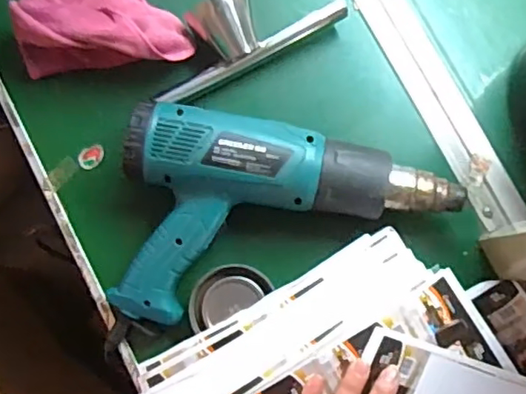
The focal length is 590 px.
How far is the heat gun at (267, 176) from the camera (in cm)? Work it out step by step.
Endpoints: (124, 164), (467, 201)
True span ~ 28.4 cm
Span in pixels = sqrt((467 - 124)**2 + (201 - 164)**2) = 345 px
Distance from the camera = focal length * true span / span in pixels = 590 * 28.4 / 345 = 48.6 cm
